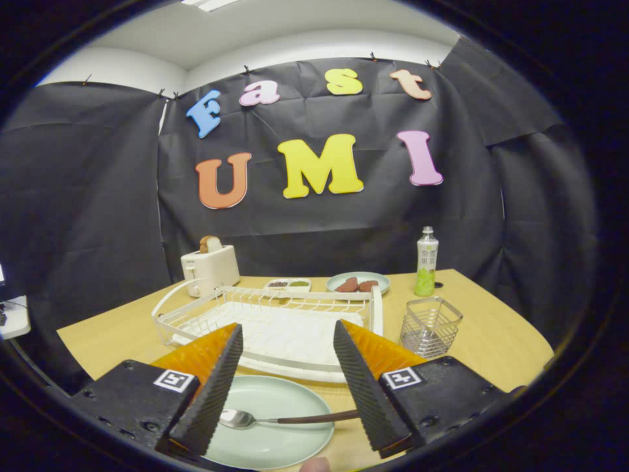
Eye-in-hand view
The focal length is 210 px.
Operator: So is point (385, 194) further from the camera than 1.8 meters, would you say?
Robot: No.
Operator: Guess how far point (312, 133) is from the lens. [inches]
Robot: 35 inches.
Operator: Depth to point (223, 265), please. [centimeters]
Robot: 67 centimeters.
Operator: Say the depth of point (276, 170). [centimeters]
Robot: 92 centimeters.
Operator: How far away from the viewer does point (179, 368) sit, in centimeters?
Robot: 7 centimeters.
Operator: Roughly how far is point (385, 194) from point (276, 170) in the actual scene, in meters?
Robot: 0.50 meters.
